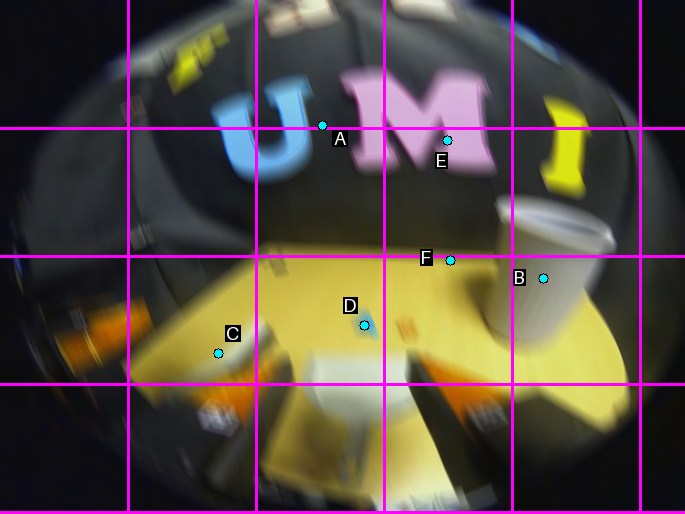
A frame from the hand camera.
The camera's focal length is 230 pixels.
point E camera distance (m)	0.52
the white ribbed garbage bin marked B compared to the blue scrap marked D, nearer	white ribbed garbage bin
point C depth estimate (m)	0.39
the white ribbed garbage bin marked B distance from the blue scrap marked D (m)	0.34
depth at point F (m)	0.70
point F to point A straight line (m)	0.64
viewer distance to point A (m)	0.58
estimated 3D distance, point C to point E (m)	0.83
